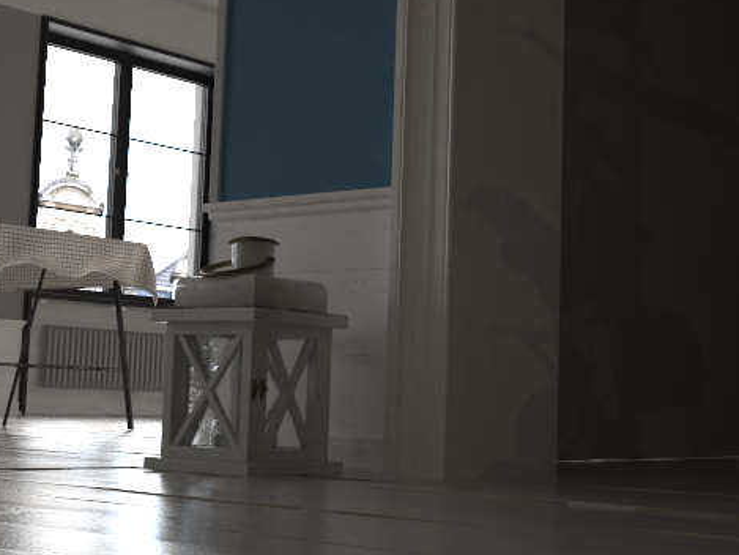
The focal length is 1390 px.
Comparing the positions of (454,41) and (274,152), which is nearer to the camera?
(454,41)

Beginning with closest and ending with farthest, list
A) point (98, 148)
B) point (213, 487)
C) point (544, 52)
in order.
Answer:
1. point (213, 487)
2. point (544, 52)
3. point (98, 148)

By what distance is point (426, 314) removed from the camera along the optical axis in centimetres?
280

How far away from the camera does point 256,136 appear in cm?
320

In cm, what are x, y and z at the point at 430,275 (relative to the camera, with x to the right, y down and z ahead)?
(12, -1, 281)

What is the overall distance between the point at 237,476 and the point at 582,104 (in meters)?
1.87

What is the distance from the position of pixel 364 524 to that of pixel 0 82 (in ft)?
25.4

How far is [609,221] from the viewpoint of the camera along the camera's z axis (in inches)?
164

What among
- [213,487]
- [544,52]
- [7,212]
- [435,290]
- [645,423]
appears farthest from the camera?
[7,212]

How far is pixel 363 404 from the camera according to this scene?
292 centimetres

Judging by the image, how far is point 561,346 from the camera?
155 inches

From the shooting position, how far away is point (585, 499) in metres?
2.28

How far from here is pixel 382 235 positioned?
9.62ft

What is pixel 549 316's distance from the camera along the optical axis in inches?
121

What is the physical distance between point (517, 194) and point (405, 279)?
34 cm

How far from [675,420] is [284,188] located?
6.18ft

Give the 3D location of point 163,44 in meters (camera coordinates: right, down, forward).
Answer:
(-1.49, -1.68, 10.06)

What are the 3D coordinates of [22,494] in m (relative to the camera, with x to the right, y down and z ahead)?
(-0.51, 0.32, 2.07)

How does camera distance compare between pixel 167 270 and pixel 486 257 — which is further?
pixel 167 270

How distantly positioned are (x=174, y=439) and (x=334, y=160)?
2.29 feet

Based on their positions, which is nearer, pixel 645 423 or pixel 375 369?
pixel 375 369

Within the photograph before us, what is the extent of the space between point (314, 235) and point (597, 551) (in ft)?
5.35

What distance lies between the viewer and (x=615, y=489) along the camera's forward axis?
2.67m
